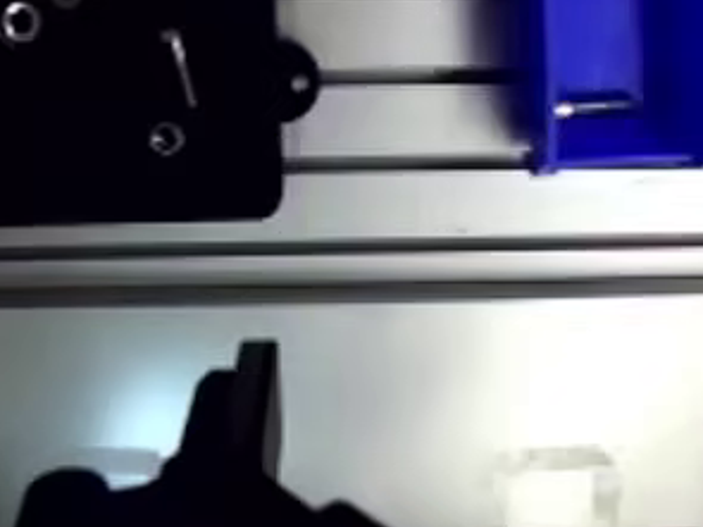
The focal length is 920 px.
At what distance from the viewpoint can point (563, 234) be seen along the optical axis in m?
0.532

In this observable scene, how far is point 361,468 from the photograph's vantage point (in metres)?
0.589

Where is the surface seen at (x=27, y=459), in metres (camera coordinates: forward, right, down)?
(0.583, -0.219, 0.133)

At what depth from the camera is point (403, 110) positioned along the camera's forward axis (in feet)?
1.652

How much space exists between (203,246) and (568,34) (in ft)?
0.796

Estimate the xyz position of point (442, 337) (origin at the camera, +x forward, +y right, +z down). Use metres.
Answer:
(0.544, 0.054, 0.044)

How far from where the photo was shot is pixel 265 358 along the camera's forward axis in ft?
0.512

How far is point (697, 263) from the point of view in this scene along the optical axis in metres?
0.539

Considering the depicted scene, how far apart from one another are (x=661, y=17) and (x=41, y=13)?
0.344 metres

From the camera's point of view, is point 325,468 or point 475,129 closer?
point 475,129

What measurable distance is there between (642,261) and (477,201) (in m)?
0.111

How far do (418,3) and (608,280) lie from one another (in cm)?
20.2

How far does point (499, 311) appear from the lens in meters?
0.538

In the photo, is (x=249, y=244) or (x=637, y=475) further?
(x=637, y=475)

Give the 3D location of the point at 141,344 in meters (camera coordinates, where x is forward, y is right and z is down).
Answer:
(0.548, -0.128, 0.050)

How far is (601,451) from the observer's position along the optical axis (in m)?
0.578

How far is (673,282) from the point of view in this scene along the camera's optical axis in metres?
0.539

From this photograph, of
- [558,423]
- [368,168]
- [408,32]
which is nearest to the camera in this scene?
[408,32]

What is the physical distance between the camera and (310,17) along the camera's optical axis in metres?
0.484

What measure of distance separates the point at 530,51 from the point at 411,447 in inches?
10.27

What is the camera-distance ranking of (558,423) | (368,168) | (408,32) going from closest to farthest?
1. (408,32)
2. (368,168)
3. (558,423)

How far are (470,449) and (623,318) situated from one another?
0.128 m
